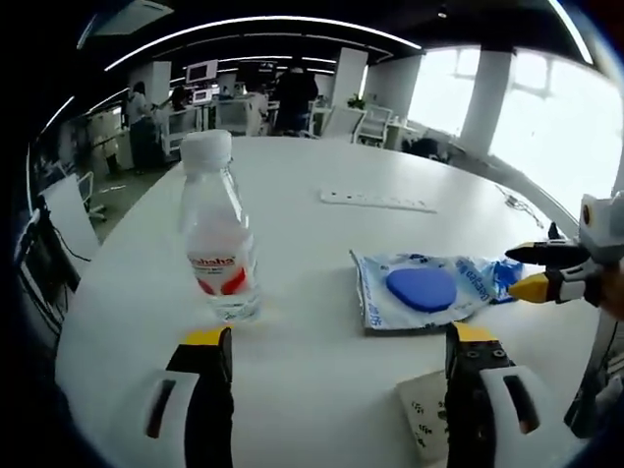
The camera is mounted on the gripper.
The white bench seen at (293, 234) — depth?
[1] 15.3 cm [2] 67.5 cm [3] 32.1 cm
[3] 32.1 cm
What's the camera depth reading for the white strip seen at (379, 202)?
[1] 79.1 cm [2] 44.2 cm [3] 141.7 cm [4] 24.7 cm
[2] 44.2 cm
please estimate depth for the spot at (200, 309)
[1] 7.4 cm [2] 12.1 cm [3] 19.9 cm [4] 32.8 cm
[3] 19.9 cm
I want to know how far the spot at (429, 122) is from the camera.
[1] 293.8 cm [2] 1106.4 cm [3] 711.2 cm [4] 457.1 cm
[1] 293.8 cm
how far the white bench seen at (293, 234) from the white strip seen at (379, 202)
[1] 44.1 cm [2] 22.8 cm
[2] 22.8 cm
